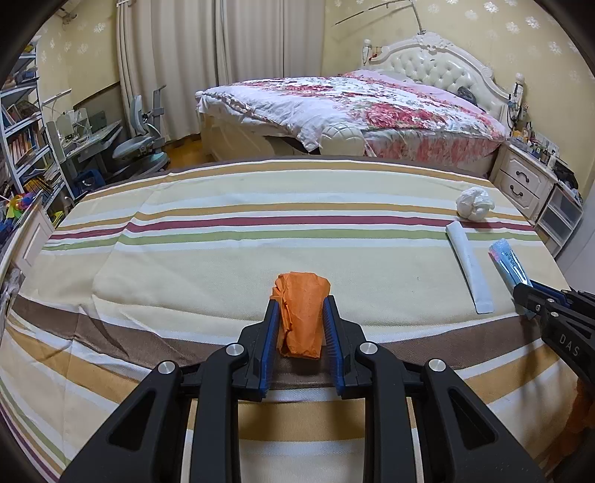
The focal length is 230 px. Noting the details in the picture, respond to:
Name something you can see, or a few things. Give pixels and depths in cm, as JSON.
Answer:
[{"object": "orange wad", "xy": [302, 316], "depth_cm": 11.5}]

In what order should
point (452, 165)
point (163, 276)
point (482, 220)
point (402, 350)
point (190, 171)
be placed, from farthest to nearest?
point (452, 165) → point (190, 171) → point (482, 220) → point (163, 276) → point (402, 350)

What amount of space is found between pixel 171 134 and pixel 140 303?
2.688 metres

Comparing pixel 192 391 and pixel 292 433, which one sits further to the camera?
pixel 292 433

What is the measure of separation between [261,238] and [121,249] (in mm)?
151

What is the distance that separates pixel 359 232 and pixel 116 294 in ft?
0.719

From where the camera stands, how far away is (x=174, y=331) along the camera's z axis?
128 mm

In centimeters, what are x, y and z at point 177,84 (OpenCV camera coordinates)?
(-129.4, -173.9, 166.1)

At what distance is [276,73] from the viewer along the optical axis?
83.80 inches

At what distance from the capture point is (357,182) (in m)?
0.252

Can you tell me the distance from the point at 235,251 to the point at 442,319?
166 millimetres

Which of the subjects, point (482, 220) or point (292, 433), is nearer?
point (292, 433)

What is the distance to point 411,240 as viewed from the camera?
0.186 metres

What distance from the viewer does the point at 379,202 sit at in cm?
22.5

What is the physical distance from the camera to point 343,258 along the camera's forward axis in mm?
173

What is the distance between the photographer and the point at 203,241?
0.188 metres

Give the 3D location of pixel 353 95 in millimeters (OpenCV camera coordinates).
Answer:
(212, -619, 747)

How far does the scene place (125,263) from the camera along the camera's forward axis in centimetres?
16.8
